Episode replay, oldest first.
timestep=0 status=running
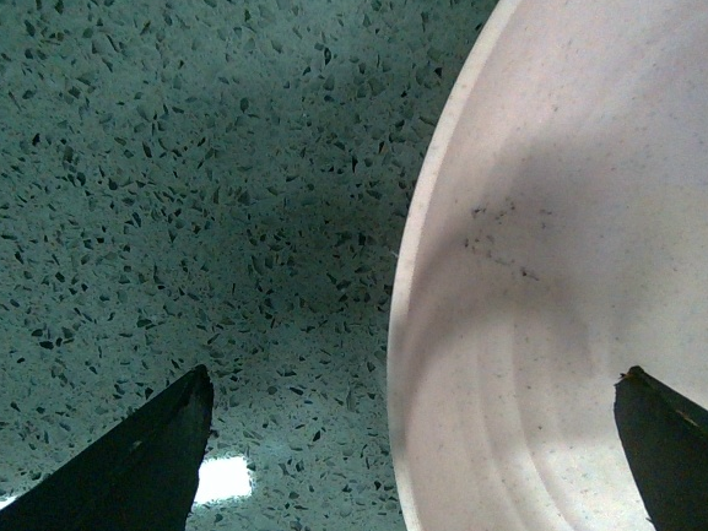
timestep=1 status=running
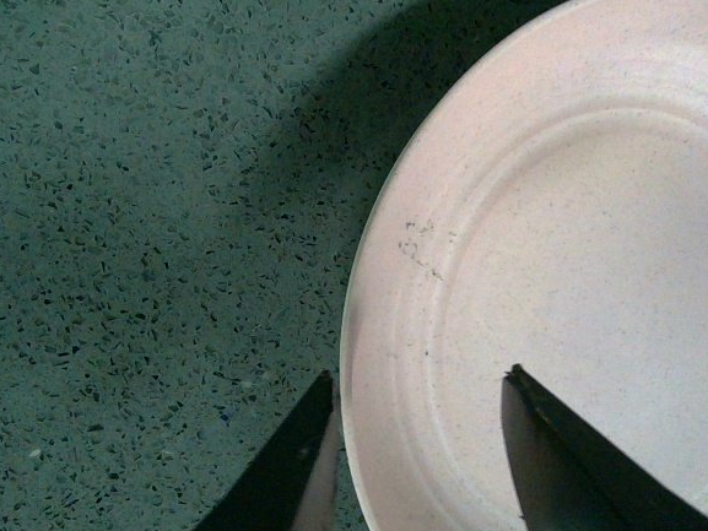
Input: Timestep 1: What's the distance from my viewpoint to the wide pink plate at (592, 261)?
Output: 16.8 cm, roughly.
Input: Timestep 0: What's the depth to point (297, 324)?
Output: 11.1 cm.
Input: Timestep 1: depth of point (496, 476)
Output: Somewhere near 16.6 cm.
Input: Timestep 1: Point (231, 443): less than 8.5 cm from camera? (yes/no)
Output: No
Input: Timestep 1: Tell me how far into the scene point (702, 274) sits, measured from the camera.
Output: About 17.7 cm from the camera.
